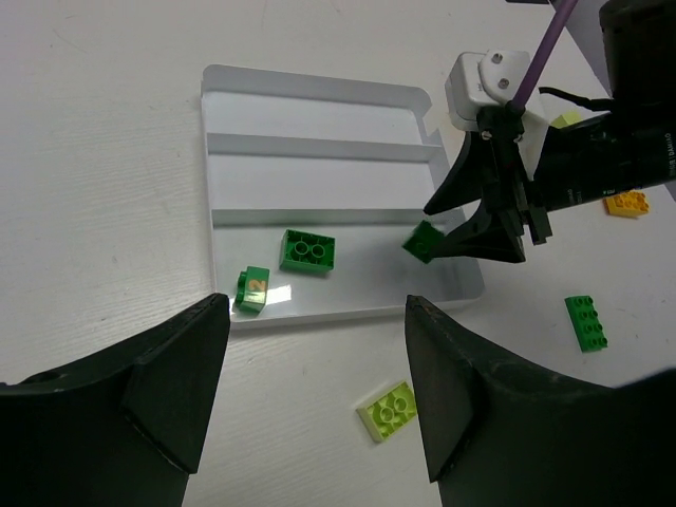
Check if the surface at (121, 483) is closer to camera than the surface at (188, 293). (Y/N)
Y.

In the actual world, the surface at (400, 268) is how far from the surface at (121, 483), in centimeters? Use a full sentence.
The estimated distance from the surface at (121, 483) to the surface at (400, 268) is 37.8 centimetres.

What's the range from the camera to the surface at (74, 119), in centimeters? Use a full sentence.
As far as I can tell, the surface at (74, 119) is 38.5 centimetres from the camera.

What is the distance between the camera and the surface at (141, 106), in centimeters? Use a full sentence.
The camera is separated from the surface at (141, 106) by 41.2 centimetres.

